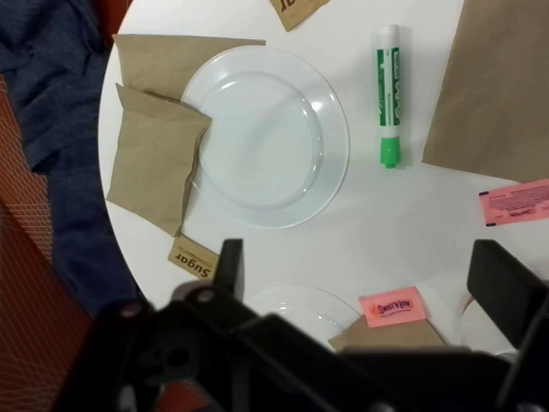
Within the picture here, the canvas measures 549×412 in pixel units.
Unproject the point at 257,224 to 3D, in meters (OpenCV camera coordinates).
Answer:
(-0.019, 0.020, 0.458)

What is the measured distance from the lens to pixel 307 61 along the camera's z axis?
384mm

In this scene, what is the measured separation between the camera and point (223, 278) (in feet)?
0.414

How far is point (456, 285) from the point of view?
408 millimetres

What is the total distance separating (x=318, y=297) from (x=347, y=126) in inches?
7.59

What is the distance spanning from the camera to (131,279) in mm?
809

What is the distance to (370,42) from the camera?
361 mm

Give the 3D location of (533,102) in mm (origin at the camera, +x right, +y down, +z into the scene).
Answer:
(206, -83, 334)

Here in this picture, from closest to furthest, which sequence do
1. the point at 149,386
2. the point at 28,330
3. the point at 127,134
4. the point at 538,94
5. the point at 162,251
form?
the point at 149,386 → the point at 538,94 → the point at 127,134 → the point at 162,251 → the point at 28,330

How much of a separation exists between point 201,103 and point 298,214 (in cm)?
15.1

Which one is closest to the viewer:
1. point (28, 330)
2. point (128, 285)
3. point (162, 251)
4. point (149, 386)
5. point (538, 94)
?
point (149, 386)

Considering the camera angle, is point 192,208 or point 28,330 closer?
point 192,208

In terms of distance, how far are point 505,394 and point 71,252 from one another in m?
0.900

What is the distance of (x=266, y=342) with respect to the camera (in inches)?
3.49

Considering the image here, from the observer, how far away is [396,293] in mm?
430

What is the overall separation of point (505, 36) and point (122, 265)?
28.52 inches

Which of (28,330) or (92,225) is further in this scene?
(28,330)

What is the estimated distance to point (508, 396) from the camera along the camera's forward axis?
72mm

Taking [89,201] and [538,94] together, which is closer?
[538,94]

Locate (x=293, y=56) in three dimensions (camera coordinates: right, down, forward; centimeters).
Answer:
(1.7, -13.7, 38.6)

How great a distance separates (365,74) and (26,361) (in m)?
0.890

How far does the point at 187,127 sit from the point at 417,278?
11.02 inches

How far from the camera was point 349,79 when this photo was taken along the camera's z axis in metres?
0.377
